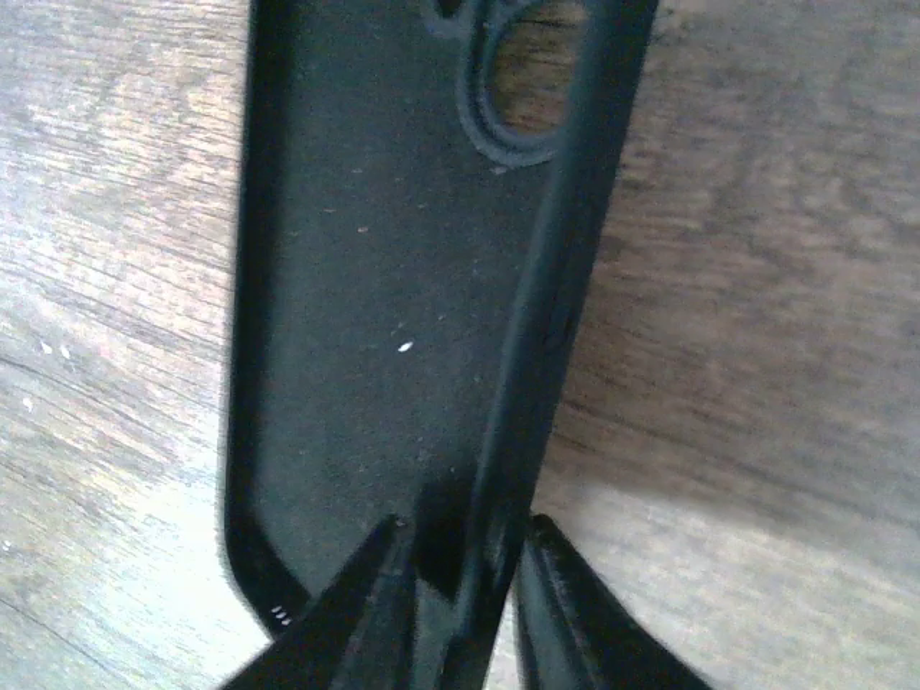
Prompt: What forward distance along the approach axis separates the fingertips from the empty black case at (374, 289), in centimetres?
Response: 3.3 centimetres

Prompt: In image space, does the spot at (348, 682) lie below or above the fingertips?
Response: below

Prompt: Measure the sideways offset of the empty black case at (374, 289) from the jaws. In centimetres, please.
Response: left by 1.8 centimetres

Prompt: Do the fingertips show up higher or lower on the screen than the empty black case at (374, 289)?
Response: lower

